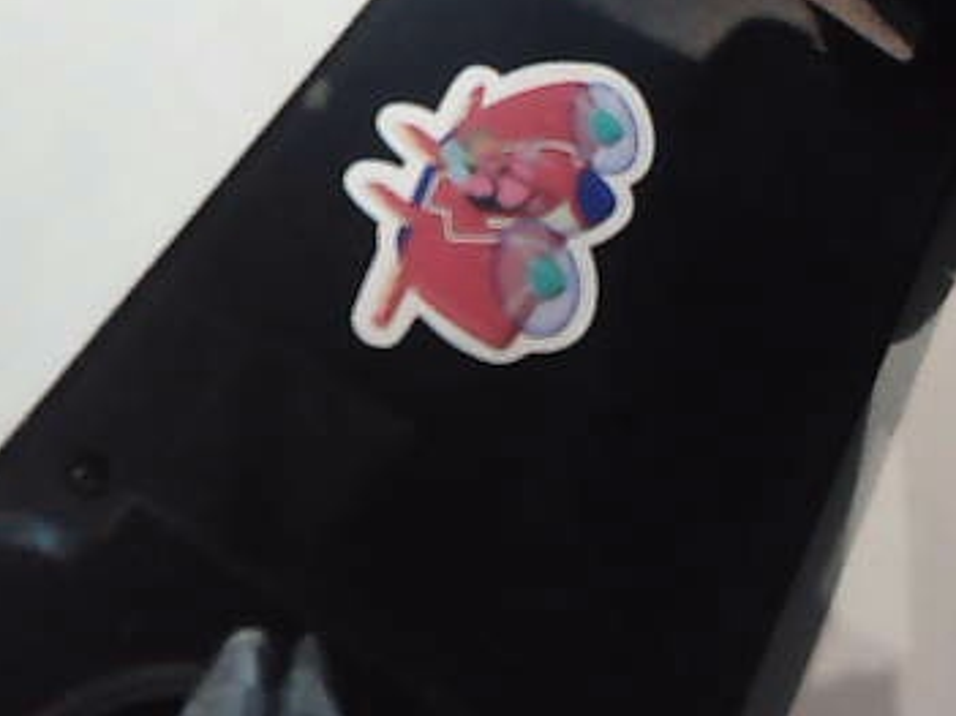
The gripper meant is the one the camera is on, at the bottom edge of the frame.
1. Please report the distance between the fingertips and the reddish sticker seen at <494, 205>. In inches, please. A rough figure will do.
3
